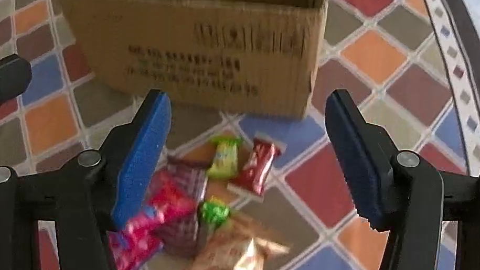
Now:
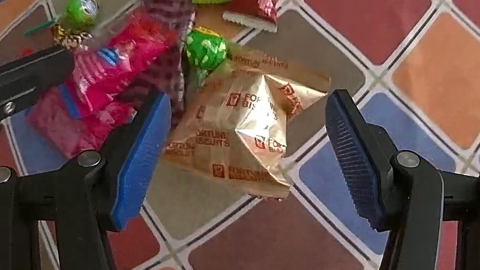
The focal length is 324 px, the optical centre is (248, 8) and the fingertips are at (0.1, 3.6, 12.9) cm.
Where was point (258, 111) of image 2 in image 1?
[247, 258]
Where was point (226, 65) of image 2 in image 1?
[227, 223]
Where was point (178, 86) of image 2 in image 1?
[193, 229]
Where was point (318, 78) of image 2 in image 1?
[287, 239]
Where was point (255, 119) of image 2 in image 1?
[244, 262]
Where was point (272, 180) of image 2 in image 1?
out of view
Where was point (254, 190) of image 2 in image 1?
out of view
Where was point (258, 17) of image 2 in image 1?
[251, 191]
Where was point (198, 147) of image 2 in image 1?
out of view
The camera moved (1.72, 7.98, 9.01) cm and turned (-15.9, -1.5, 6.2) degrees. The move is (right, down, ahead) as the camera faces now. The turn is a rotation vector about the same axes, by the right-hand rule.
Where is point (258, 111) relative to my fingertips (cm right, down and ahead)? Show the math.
Same point in image 1: (247, 258)
Lens distortion: too large to triangulate
Depth ≈ 13.3 cm
Right of the camera ≈ 0.4 cm
Down from the camera ≈ 4.4 cm
From the fingertips = (right, down, depth) - fingertips = (0.4, 4.4, 13.3) - (0.1, 3.6, 12.9) = (0.3, 0.8, 0.4) cm
Would the fingertips close on that exact spot? yes
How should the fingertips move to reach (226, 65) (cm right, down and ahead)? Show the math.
Same point in image 1: (227, 223)
Lens distortion: too large to triangulate
Depth ≈ 17.1 cm
Right of the camera = (x - centre x) * depth / focal length = (226 - 248) * 17.1 / 324 = -1.2 cm
Down from the camera = (y - centre y) * depth / focal length = (65 - 8) * 17.1 / 324 = 3.0 cm
From the fingertips = (right, down, depth) - fingertips = (-1.2, 3.0, 17.1) - (0.1, 3.6, 12.9) = (-1.3, -0.6, 4.2) cm
Would the fingertips close on that exact spot? no
